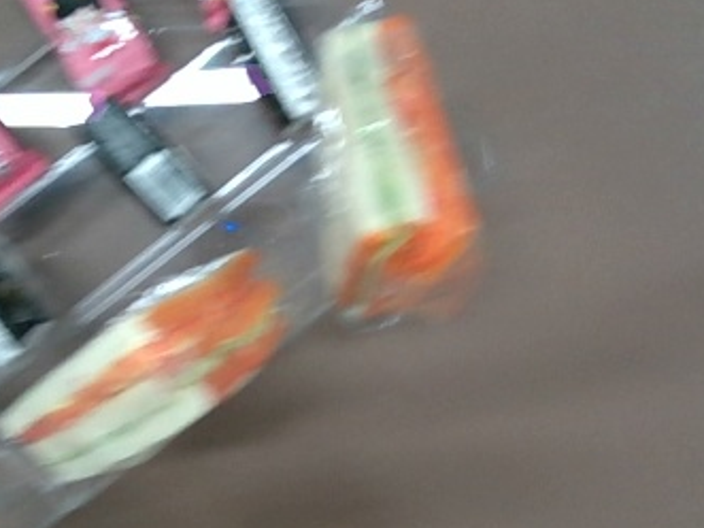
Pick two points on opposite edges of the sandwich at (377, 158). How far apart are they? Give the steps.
Actual size ≈ 6.5 cm
Opposite edges: (321, 163), (459, 152)
Size in pixels = sqrt((459 - 321)^2 + (163 - 152)^2) = 138 px
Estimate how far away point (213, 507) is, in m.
0.58
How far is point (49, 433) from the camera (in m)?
0.39
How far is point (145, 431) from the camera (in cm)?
34.7
